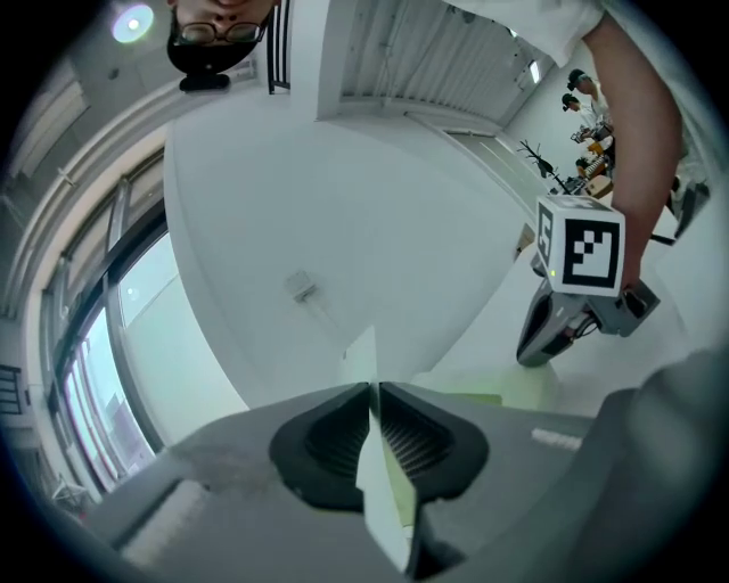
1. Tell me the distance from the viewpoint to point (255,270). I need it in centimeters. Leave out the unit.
53.7
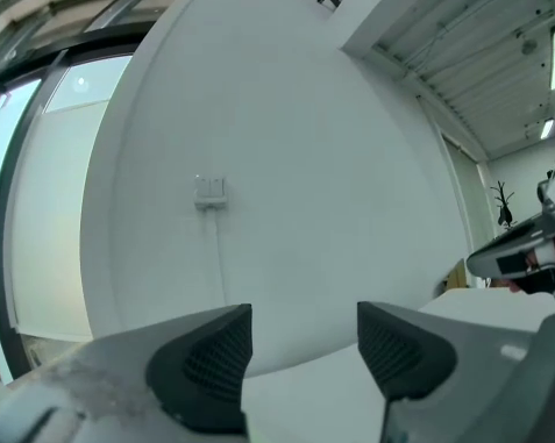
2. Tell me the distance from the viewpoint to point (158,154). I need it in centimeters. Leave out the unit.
44.7
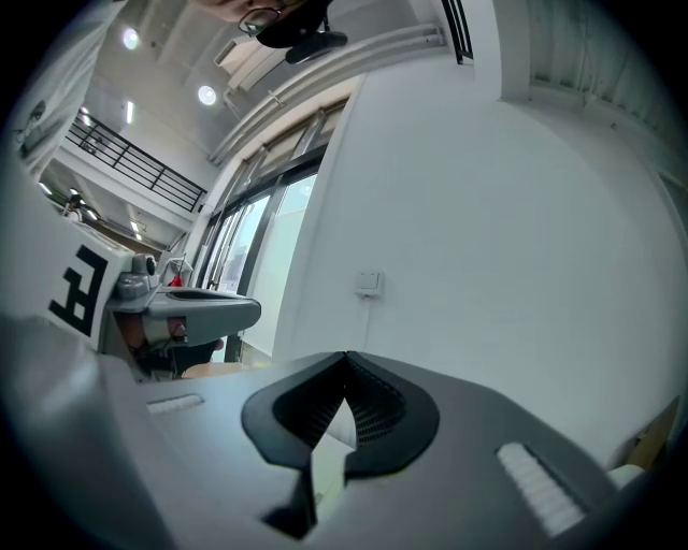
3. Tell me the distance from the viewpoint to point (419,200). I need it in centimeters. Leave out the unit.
52.3
